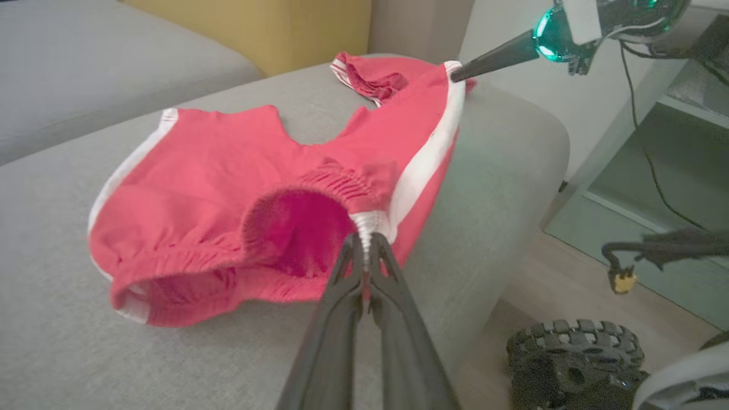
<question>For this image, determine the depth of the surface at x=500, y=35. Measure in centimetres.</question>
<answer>roughly 81.8 centimetres</answer>
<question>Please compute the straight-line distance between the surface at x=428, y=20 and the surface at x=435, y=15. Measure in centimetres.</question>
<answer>roughly 2.0 centimetres</answer>
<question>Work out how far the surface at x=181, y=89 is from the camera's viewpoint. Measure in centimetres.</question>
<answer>roughly 54.4 centimetres</answer>
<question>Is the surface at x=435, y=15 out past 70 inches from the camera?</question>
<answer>no</answer>
